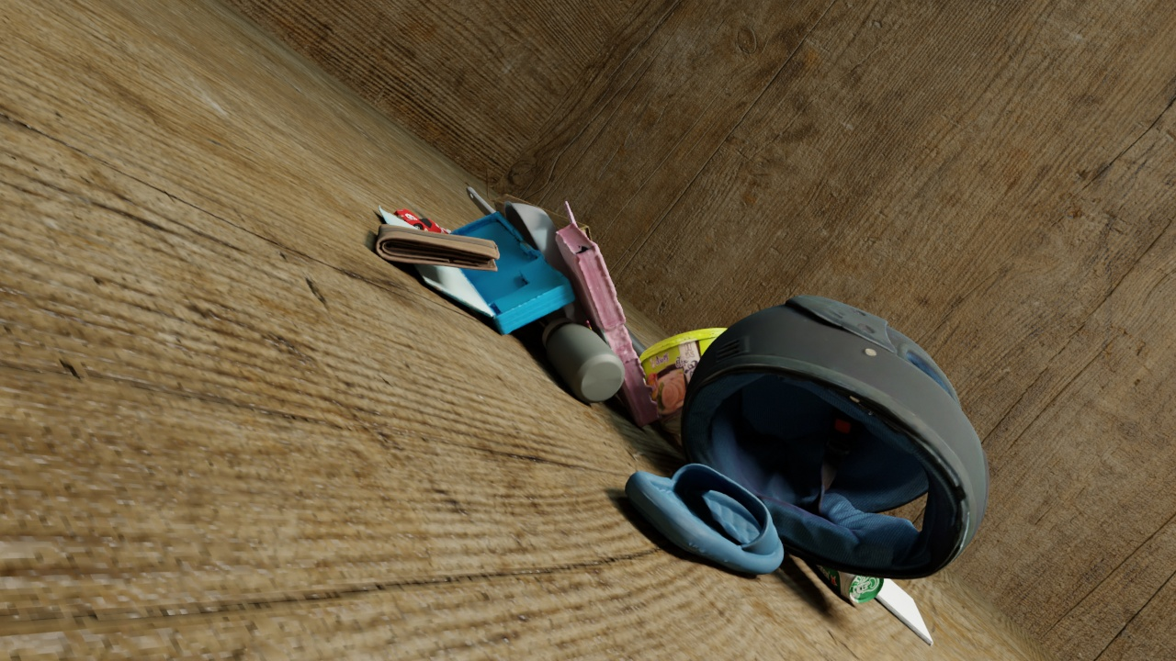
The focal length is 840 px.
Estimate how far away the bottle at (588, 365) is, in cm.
89.0
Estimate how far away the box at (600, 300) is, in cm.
97.8
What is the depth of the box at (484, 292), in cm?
95.4
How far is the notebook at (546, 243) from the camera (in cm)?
116.7
